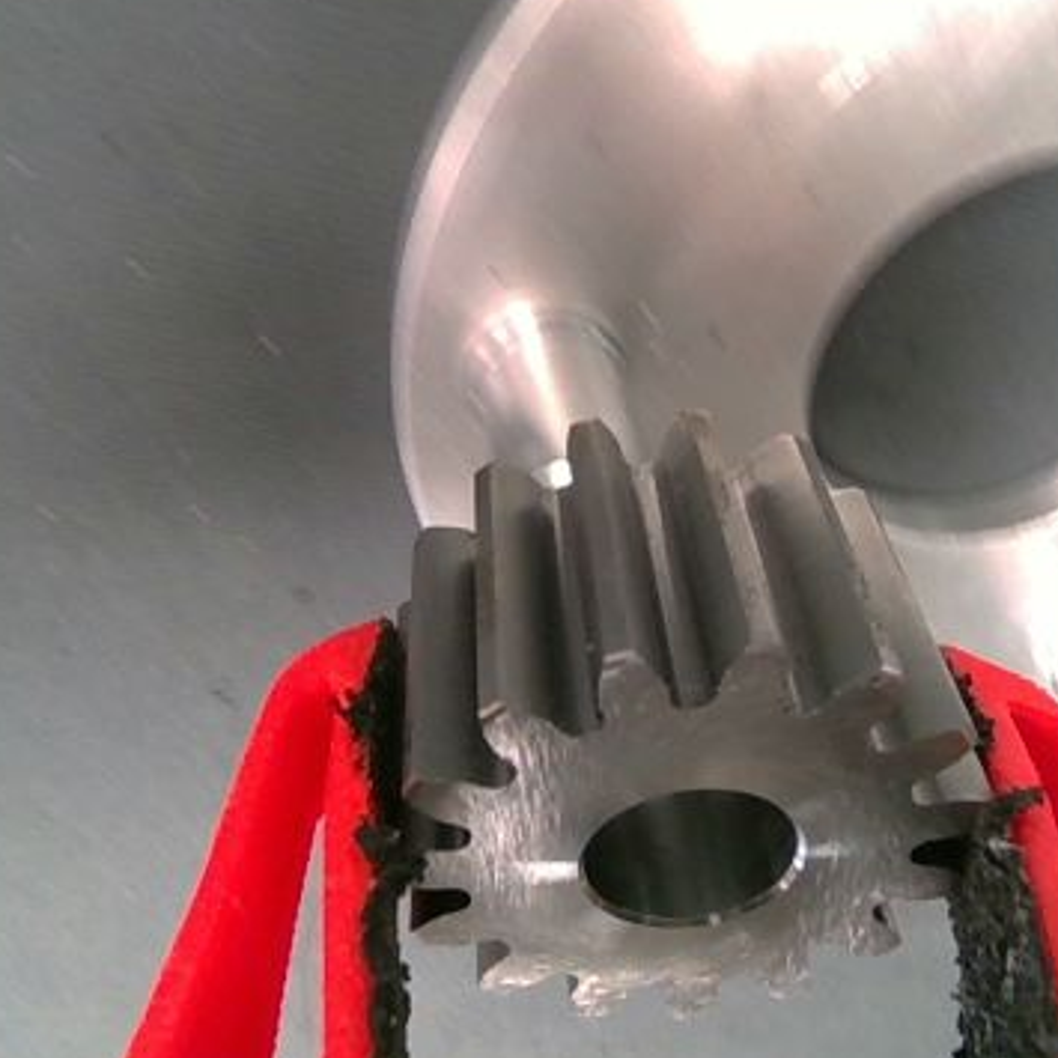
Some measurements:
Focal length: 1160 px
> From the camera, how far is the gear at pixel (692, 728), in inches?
2.8 inches, roughly.
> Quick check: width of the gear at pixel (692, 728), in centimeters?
Something like 3.5 centimeters.
